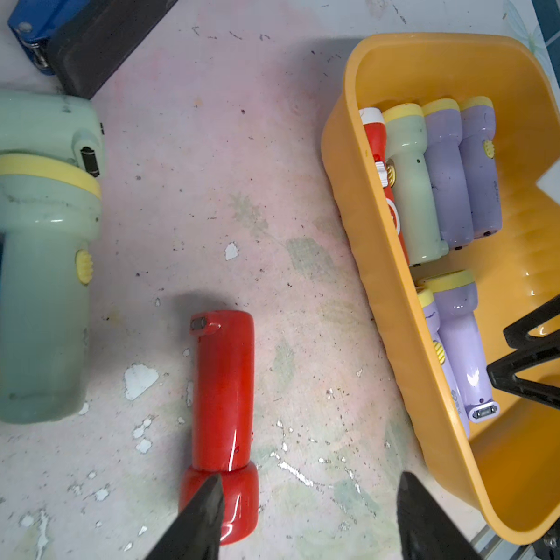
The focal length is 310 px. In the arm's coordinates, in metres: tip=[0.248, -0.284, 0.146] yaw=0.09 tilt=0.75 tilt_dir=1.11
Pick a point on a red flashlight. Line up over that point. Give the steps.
Red flashlight: pixel (222, 387)
Spot straight below the gripper: (236, 416)
Offset right in the image ≈ -0.008 m
Offset up in the image ≈ 0.016 m
Image right, in the arm's axes = (cos(yaw), sin(yaw)) = (cos(0.09), sin(0.09)) = (0.996, 0.090)
Image up, in the arm's axes = (-sin(yaw), cos(yaw)) = (-0.090, 0.996)
Move = offset right · image right + offset up · image up = -0.008 · (0.996, 0.090) + 0.016 · (-0.090, 0.996) = (-0.009, 0.015) m
New position = tip + move = (0.248, -0.284) + (-0.009, 0.015) = (0.239, -0.269) m
Distance to move = √((-0.009)² + 0.015²) = 0.017 m
Lined up before moving (within 0.02 m)? 0.017 < 0.02, so yes
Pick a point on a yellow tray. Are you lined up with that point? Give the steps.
Yellow tray: pixel (550, 232)
Spot straight below the gripper: (236, 416)
Offset right in the image ≈ 0.324 m
Offset up in the image ≈ 0.149 m
Image right, in the arm's axes = (cos(yaw), sin(yaw)) = (cos(0.09), sin(0.09)) = (0.996, 0.090)
Image up, in the arm's axes = (-sin(yaw), cos(yaw)) = (-0.090, 0.996)
Move = offset right · image right + offset up · image up = 0.324 · (0.996, 0.090) + 0.149 · (-0.090, 0.996) = (0.309, 0.178) m
New position = tip + move = (0.248, -0.284) + (0.309, 0.178) = (0.557, -0.106) m
Distance to move = √(0.309² + 0.178²) = 0.357 m
Lined up (within 0.02 m)? 0.357 ≥ 0.02, so no
